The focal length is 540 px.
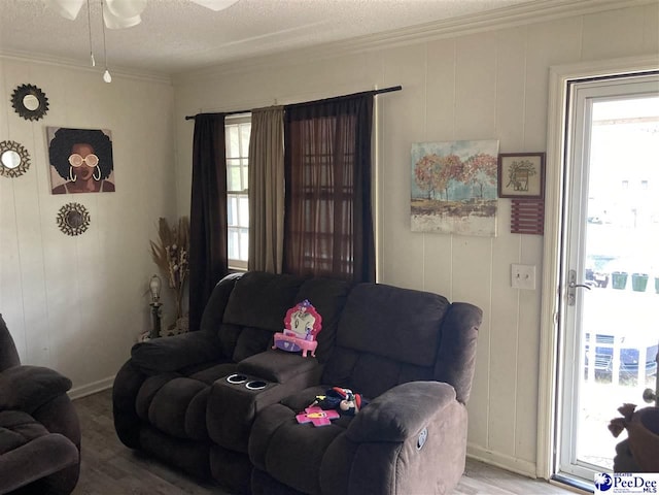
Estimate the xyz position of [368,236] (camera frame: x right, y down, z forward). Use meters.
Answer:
(0.23, -0.07, 3.26)

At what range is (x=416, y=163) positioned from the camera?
3084 mm

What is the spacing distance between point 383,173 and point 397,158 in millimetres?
133

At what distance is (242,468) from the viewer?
260 centimetres

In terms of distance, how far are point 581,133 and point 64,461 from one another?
2.86 meters

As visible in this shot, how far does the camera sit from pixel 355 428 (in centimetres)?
220

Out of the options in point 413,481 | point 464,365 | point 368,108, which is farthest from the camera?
point 368,108

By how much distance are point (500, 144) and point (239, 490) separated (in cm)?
220

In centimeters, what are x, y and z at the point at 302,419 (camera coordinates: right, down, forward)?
(-13, 79, 247)

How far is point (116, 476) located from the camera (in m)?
2.94

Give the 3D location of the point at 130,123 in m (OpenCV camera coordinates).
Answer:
(-1.55, -0.97, 4.17)

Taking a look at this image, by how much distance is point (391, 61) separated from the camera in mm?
3152

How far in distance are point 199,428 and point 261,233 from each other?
4.91 feet

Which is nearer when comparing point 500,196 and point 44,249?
point 500,196

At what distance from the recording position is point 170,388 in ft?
9.60

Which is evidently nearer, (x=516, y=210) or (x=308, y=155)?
(x=516, y=210)

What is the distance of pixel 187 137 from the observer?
4383 mm

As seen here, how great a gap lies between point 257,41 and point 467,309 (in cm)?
206

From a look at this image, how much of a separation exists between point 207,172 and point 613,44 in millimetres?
2761

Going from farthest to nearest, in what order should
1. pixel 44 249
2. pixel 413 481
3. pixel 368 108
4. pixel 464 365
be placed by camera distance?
pixel 44 249
pixel 368 108
pixel 464 365
pixel 413 481

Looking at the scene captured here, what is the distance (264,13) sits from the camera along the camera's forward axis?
2.77 meters

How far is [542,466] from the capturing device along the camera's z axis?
2.84 metres
